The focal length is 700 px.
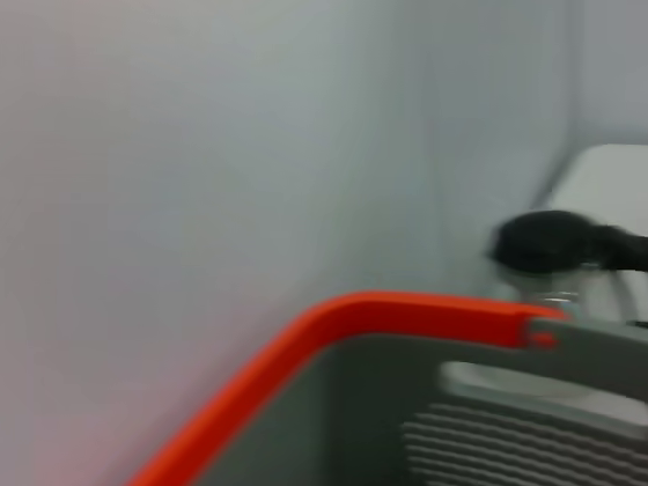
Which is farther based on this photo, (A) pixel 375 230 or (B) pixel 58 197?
(A) pixel 375 230

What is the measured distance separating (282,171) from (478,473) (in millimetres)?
215

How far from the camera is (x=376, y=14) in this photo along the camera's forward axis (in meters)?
0.438

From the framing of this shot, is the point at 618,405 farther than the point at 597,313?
No

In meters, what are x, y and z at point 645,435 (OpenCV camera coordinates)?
(0.157, 0.094, 0.347)

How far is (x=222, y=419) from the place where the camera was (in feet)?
1.113

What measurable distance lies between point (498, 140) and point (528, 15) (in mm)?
129

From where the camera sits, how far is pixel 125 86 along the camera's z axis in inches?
11.43

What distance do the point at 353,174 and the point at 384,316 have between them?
0.103 m

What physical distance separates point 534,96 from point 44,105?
1.869 ft

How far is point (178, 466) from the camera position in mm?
321

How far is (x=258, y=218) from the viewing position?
37.5cm

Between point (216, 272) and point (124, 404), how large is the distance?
7.7 cm

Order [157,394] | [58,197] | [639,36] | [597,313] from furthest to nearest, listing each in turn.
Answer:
1. [639,36]
2. [597,313]
3. [157,394]
4. [58,197]

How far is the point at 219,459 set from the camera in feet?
1.117

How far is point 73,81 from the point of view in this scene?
27.1cm

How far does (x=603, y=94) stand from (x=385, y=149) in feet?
1.560

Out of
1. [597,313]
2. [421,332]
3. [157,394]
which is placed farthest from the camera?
[597,313]

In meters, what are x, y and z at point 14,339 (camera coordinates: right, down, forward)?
(-0.119, 0.037, 0.272)

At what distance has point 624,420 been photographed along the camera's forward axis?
14.08 inches

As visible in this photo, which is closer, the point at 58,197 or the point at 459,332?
the point at 58,197

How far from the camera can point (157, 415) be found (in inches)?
13.37

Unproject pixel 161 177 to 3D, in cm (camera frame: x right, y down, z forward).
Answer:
(-7.2, -2.9, 31.4)
